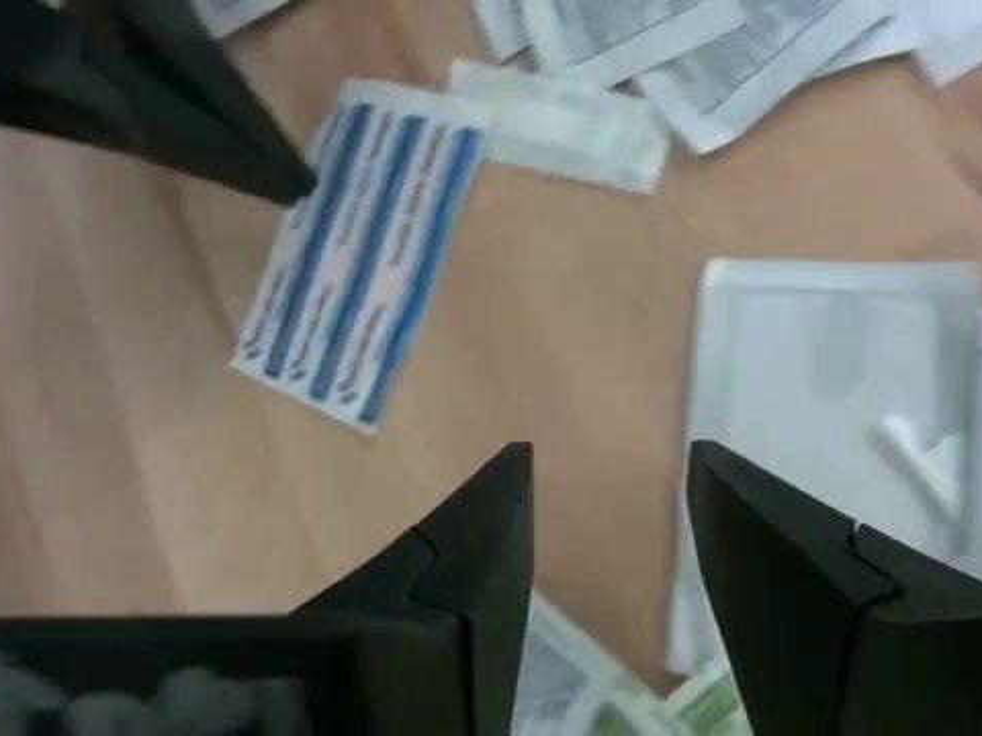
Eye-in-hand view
> Which side should I shove the plain white packet at (833, 340) from, left or right, so it slides out of the frame across the more distant side edge?
right
> If some code reports x(the plain white packet at (833, 340)) < x(the blue-striped bandage packet at (359, 252)) for this photo, which way across the image, right or left, does its x-axis run?
left
